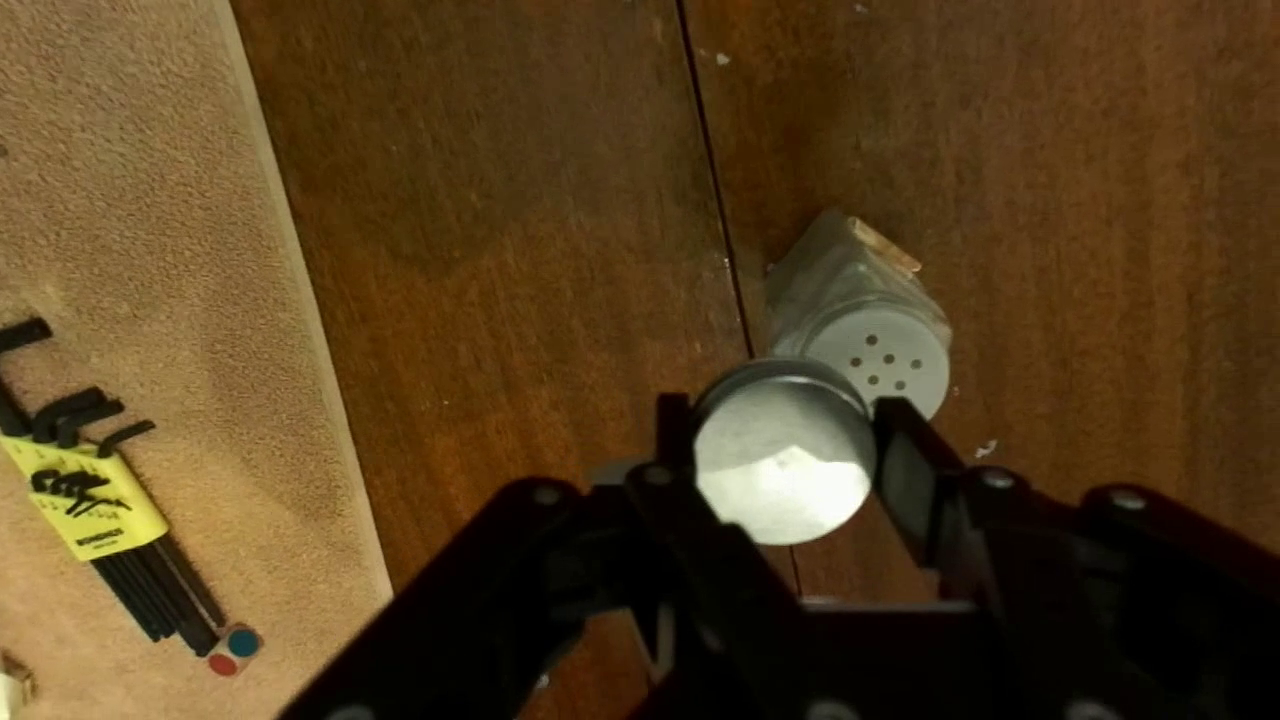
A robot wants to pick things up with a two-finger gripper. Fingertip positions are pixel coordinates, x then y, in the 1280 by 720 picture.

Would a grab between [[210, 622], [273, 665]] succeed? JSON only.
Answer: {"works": true}

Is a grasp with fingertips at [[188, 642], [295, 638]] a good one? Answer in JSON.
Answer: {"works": true}

